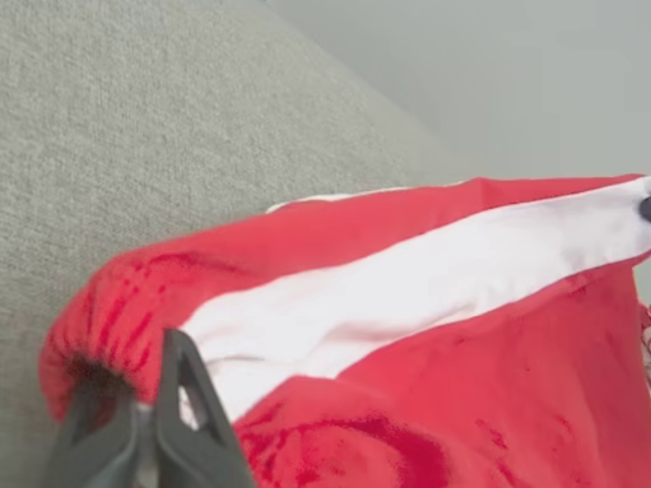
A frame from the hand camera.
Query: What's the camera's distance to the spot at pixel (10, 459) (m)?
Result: approx. 0.113 metres
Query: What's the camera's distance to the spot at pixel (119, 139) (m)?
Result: approx. 0.183 metres
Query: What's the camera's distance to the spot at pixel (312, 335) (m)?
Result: approx. 0.174 metres
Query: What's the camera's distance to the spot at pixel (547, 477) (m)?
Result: approx. 0.249 metres
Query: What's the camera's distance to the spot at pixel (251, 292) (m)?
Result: approx. 0.158 metres
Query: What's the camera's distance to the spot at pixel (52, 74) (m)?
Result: approx. 0.176 metres
